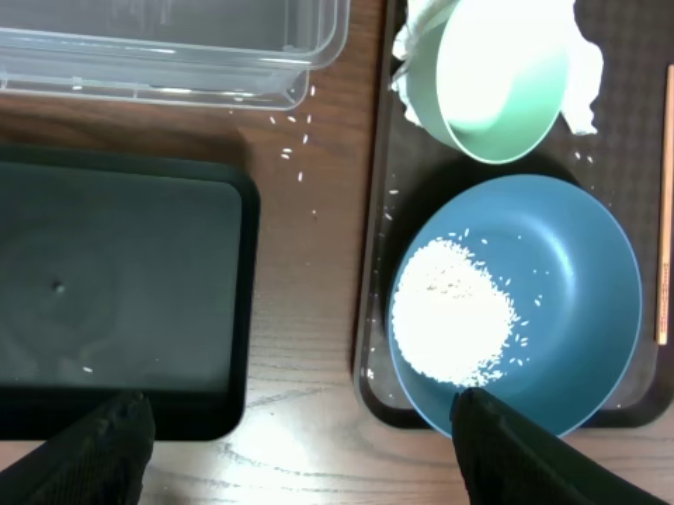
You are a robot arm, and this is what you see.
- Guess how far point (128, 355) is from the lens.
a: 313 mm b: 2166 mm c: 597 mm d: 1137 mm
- a
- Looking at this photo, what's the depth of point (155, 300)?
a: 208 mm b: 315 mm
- b
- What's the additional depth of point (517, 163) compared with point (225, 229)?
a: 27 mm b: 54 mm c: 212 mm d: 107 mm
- b
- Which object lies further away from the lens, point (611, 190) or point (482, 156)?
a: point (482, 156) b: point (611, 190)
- b
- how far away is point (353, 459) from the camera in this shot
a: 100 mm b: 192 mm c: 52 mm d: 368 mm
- d
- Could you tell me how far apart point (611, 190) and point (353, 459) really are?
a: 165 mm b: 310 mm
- b
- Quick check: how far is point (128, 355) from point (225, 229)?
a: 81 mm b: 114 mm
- b
